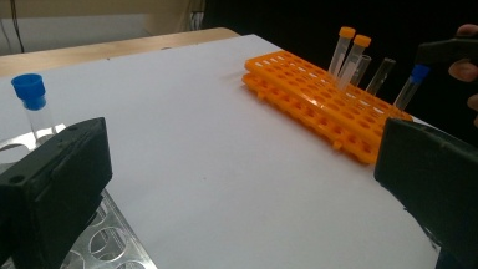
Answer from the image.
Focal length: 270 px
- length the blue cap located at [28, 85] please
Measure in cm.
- ~2.2 centimeters
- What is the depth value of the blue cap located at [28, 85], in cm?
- ~16.0 centimeters
